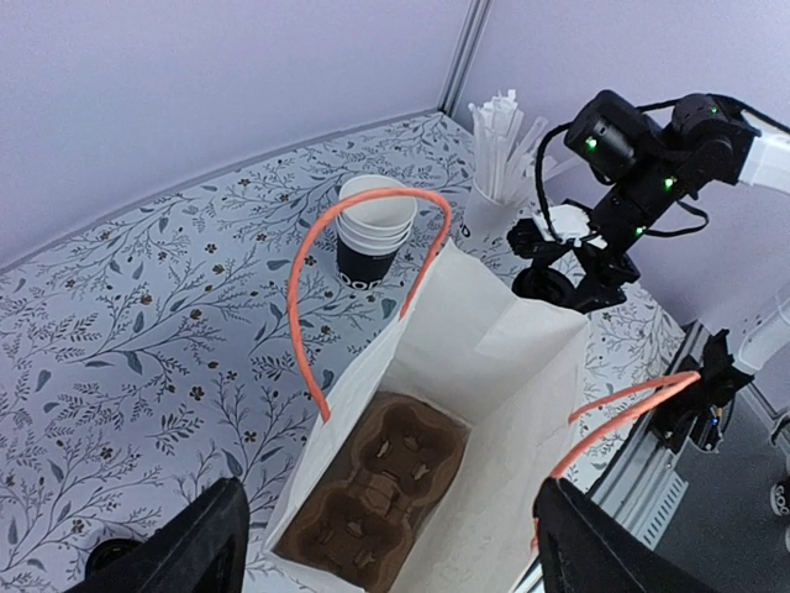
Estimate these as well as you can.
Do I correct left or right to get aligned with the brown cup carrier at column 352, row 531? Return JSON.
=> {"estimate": "left"}
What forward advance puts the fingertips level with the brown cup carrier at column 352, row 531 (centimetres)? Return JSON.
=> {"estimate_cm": 16.5}
